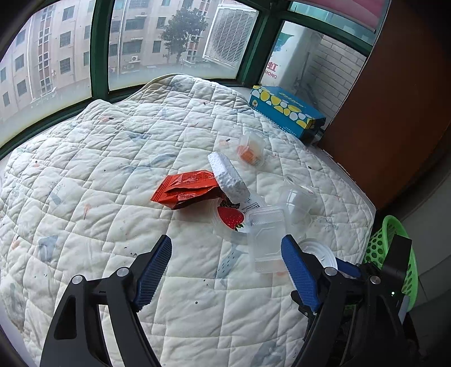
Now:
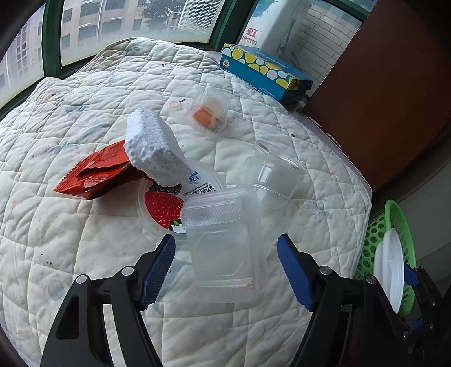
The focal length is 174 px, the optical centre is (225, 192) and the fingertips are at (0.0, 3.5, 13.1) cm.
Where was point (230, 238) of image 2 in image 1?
[276, 232]
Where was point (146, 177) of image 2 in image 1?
[223, 197]
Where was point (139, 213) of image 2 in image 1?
[211, 220]
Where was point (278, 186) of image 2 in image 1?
[300, 205]
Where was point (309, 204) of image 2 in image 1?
[320, 219]
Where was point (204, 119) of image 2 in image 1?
[248, 157]
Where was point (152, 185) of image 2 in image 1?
[221, 202]
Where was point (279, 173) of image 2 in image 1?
[300, 197]
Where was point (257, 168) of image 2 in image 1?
[286, 193]
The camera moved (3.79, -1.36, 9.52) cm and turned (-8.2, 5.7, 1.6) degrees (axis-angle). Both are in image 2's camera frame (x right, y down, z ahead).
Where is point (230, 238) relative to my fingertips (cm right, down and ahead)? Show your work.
Match in image 1: (276, 232)
Lens distortion: small
With the camera's turn undone = (276, 232) rotated by (8.2, -5.7, -1.6) degrees = (257, 205)
Parallax in y = 205 - 238 = -33 px
Pixels from centre = 205 - 192 = 13 px
Depth = (focal length × move down - pixels from centre × move ahead) / parallax = (174 × (-1.36) - 13 × 9.52) / (-33) = (-236.64 - 123.76) / (-33) = -360.4 / (-33) = 10.9 cm
Right of the camera = (x - centre x) × depth / focal length = (230 - 225) × 10.9 / 174 = 0.3 cm
Down from the camera = (y - centre y) × depth / focal length = (238 - 192) × 10.9 / 174 = 2.9 cm
From the fingertips = (right, down, depth) - fingertips = (0.3, 2.9, 10.9) - (0.0, 3.5, 13.1) = (0.3, -0.6, -2.2) cm
Between the fingers? maybe
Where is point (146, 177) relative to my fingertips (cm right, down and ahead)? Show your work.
Match in image 1: (223, 197)
Lens distortion: too large to triangulate
Estimated depth ≈ 13.9 cm
Right of the camera ≈ -6.7 cm
Down from the camera ≈ -1.2 cm
From the fingertips = (right, down, depth) - fingertips = (-6.7, -1.2, 13.9) - (0.0, 3.5, 13.1) = (-6.7, -4.7, 0.8) cm
Between the fingers? no
